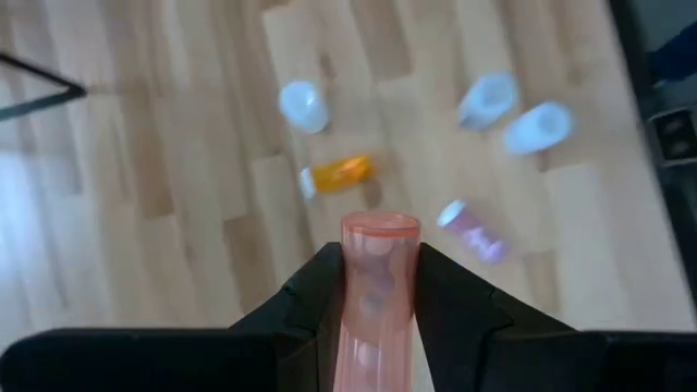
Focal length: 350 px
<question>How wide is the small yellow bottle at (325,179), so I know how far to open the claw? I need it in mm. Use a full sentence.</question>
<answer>The true width of the small yellow bottle at (325,179) is 27 millimetres.</answer>
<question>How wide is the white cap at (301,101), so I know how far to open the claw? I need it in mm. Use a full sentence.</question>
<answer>The true width of the white cap at (301,101) is 34 millimetres.</answer>
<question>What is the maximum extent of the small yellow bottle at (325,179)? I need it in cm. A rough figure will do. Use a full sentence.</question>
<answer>Taking its longest dimension, the small yellow bottle at (325,179) measures about 7 centimetres.</answer>
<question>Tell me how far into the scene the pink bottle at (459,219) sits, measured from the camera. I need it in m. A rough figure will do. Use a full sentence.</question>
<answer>Relative to the camera, the pink bottle at (459,219) sits at a depth of 0.33 metres.</answer>
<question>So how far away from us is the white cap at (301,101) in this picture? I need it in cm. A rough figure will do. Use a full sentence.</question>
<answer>The camera sees the white cap at (301,101) at a depth of 28 centimetres.</answer>
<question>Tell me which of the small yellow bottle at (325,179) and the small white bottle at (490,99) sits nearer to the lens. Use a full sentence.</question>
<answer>Of the small yellow bottle at (325,179) and the small white bottle at (490,99), the shallower in depth is the small white bottle.</answer>
